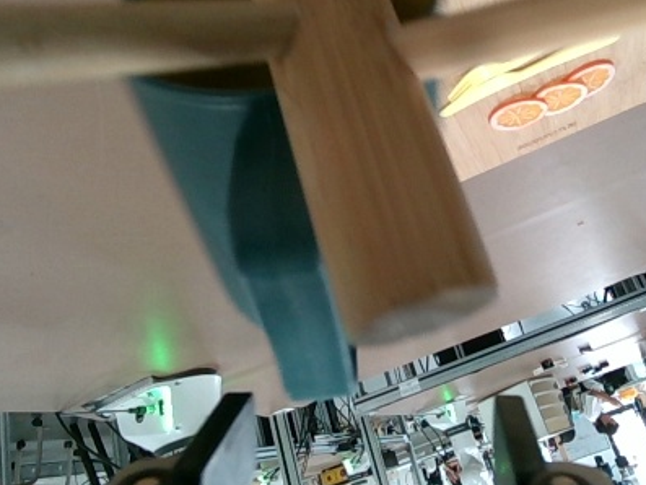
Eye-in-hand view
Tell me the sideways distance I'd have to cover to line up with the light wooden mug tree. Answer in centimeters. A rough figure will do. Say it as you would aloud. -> One centimetre right.
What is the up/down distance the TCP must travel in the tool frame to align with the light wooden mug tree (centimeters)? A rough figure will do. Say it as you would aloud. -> Six centimetres up.
